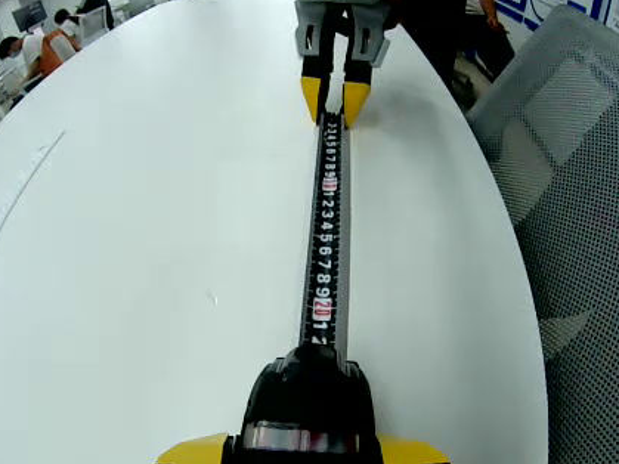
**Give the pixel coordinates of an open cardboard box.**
open cardboard box not found

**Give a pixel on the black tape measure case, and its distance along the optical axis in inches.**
x=308, y=411, 3 inches

